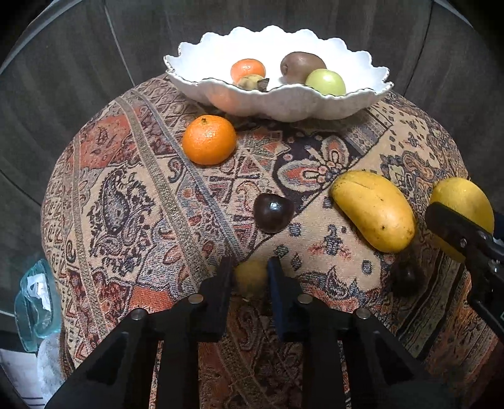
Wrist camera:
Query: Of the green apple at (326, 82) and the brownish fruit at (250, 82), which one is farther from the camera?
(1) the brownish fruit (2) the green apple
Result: 2
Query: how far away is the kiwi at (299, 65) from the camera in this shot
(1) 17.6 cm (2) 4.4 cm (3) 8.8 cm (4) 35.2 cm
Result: 1
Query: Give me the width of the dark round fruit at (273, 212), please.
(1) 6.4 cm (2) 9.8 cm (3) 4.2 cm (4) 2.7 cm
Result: 4
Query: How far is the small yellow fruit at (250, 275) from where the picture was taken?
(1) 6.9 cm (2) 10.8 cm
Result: 2
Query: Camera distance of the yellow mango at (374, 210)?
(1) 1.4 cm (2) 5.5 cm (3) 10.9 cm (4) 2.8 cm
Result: 3
